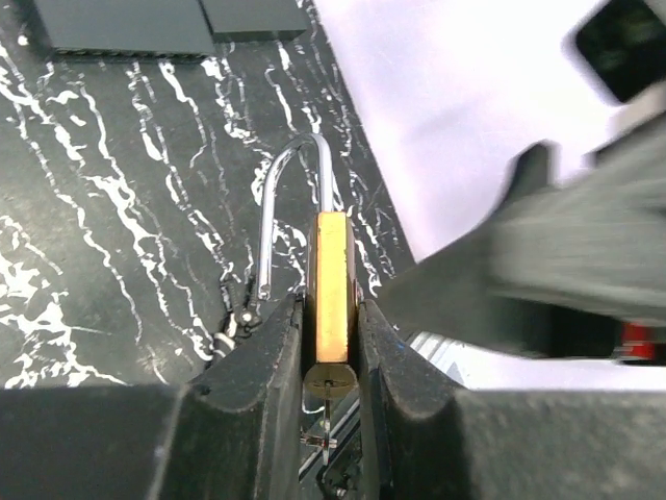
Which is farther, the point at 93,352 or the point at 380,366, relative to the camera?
the point at 93,352

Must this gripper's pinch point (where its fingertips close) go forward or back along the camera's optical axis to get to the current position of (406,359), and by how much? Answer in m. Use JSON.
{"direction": "back", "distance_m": 0.057}

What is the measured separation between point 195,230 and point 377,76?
1.268ft

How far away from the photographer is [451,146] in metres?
0.65

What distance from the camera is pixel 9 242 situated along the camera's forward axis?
12.78 inches

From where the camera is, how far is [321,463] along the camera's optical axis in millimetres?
513

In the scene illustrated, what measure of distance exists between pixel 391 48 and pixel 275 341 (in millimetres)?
624

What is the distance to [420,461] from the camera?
43mm

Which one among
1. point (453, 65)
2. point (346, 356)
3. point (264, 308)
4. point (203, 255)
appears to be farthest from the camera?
point (453, 65)

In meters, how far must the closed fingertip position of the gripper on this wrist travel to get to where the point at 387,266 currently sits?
0.53

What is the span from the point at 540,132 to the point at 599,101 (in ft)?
0.24

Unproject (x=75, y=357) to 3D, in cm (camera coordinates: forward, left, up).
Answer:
(34.3, 19.7, -8.2)

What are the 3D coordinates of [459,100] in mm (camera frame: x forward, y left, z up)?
(614, -173, 204)

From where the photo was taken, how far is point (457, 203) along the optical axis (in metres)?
0.68

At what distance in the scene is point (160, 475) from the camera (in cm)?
3.0

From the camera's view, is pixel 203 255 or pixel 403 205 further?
pixel 403 205

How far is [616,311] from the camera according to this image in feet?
0.31

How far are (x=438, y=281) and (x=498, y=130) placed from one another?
48.6 centimetres

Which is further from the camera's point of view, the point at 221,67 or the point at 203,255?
the point at 221,67

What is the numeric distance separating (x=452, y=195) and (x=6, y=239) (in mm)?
547

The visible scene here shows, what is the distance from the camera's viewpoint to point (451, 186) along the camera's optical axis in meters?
0.67

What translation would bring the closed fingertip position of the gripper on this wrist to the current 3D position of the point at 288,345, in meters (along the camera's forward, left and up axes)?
(-0.049, 0.009, -0.002)

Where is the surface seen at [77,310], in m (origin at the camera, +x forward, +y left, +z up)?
(0.350, 0.199, -0.047)

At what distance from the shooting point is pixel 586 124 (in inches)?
21.15

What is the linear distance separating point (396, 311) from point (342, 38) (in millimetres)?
600

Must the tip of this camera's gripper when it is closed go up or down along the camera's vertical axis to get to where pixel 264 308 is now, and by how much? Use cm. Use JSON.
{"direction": "down", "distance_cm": 4.4}

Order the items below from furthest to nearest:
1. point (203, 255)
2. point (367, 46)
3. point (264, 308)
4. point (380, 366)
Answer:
point (367, 46), point (264, 308), point (203, 255), point (380, 366)
